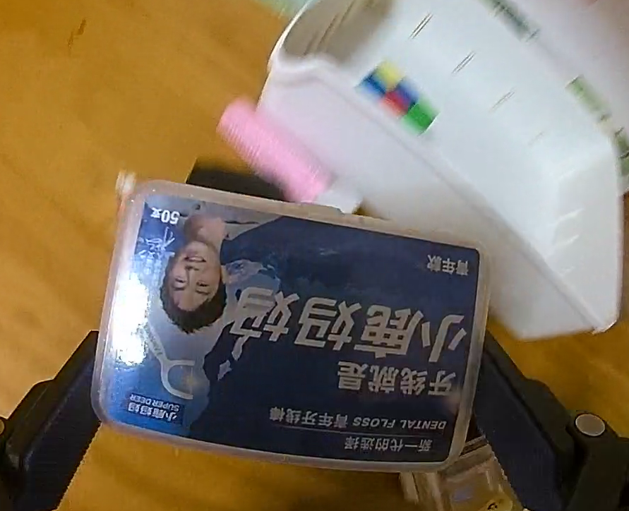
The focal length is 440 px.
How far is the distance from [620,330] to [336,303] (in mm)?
503

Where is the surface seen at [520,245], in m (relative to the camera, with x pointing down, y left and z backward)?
(-0.004, -0.127, -0.246)

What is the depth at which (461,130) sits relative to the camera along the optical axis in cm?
38.5

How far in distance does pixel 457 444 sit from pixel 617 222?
329 millimetres

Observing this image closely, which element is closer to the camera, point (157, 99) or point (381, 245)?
point (381, 245)

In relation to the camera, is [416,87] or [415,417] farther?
[416,87]

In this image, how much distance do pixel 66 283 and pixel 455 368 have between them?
0.640 ft

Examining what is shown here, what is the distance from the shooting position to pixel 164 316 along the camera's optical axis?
0.301 feet

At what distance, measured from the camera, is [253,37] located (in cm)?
31.4

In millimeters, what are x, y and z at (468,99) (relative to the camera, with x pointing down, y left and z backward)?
(-157, -162, -409)

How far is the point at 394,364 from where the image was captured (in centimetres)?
9.9

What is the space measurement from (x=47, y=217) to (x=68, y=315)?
0.057 metres

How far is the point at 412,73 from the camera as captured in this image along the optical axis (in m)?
0.382

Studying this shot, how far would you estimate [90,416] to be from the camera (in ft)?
0.304

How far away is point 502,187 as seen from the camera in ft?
1.266

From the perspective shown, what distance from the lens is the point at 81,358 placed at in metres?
0.095

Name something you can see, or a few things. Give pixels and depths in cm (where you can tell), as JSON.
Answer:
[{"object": "coloured cube", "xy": [397, 99]}, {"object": "dental floss box", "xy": [291, 325], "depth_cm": 9.6}, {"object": "pink comb", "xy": [270, 149], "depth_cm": 26.1}]

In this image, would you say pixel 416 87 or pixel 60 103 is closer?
pixel 60 103
